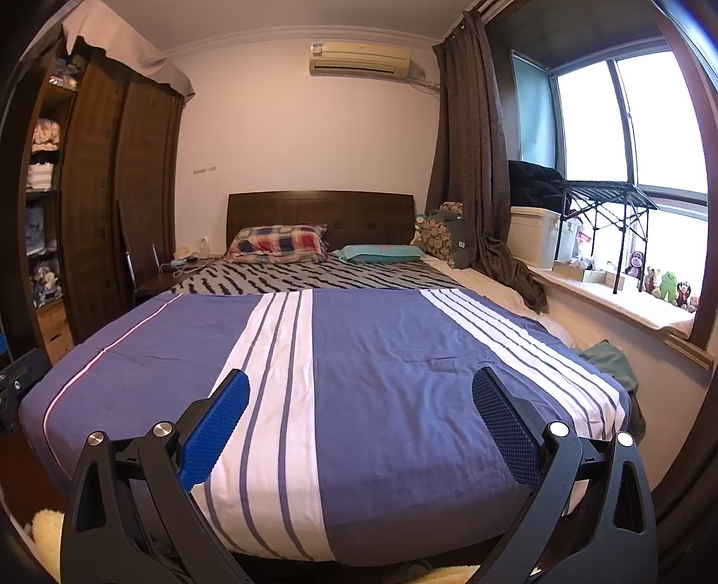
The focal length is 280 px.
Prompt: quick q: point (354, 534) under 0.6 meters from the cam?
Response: yes

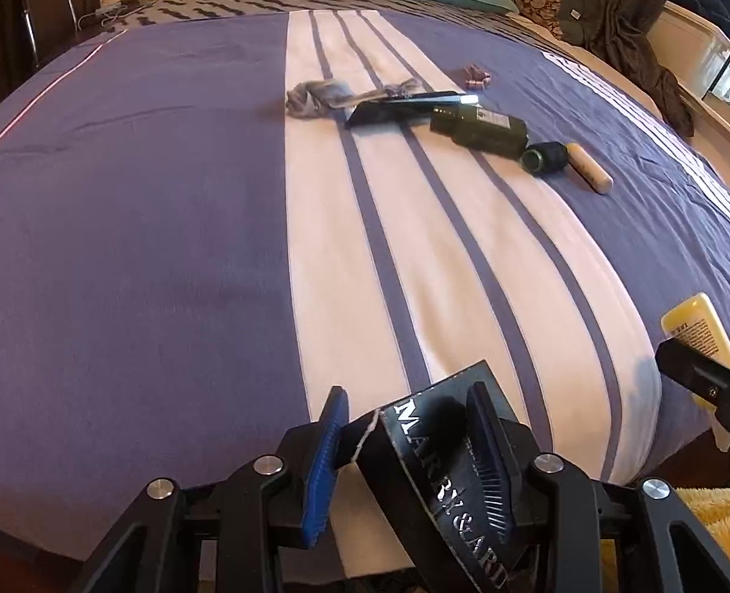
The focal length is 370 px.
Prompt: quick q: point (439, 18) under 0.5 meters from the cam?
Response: no

